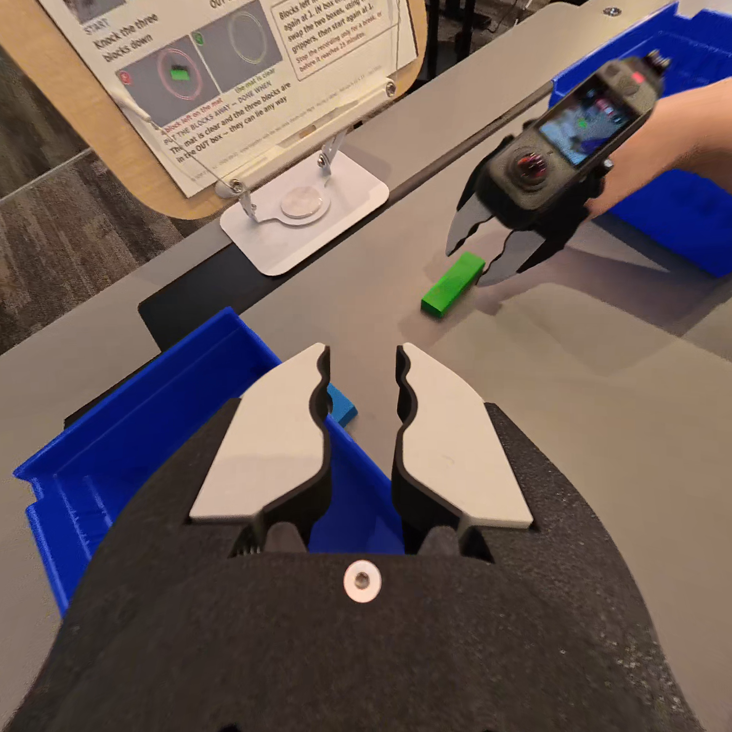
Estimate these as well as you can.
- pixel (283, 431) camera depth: 8 cm
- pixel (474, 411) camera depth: 9 cm
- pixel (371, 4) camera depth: 28 cm
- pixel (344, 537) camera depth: 29 cm
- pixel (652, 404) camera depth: 30 cm
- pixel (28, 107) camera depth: 226 cm
